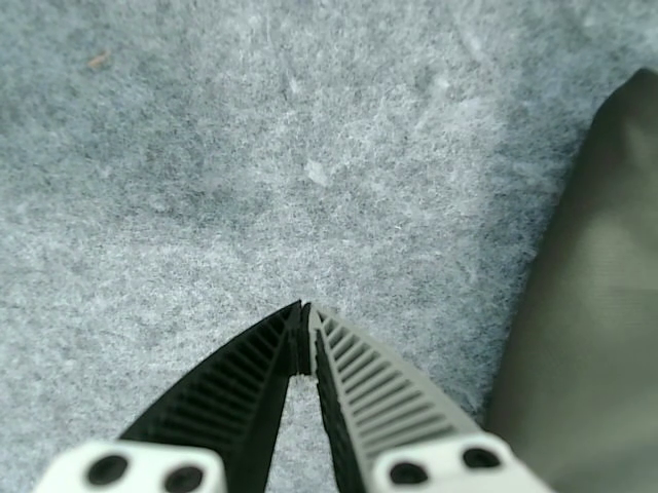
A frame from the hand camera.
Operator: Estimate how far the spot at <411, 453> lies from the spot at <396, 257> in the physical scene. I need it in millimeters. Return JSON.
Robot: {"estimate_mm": 71}
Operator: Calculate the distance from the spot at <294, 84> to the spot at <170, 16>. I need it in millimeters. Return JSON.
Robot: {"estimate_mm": 33}
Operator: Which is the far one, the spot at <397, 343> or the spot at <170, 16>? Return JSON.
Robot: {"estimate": "spot at <397, 343>"}
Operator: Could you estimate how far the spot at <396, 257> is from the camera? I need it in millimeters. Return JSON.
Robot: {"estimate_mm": 138}
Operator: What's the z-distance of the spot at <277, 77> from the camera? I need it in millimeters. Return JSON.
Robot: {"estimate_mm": 115}
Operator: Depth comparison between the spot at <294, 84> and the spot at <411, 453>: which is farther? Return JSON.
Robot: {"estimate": "spot at <294, 84>"}
